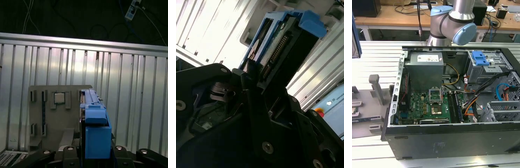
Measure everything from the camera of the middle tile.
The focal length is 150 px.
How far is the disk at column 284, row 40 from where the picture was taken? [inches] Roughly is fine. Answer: roughly 4 in
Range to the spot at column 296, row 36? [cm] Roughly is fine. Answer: roughly 11 cm
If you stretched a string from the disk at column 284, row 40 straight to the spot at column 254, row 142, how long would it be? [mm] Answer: roughly 77 mm
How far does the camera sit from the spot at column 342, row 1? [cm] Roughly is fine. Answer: roughly 36 cm
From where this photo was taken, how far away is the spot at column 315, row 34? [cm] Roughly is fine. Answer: roughly 10 cm
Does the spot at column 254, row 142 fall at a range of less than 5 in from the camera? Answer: yes
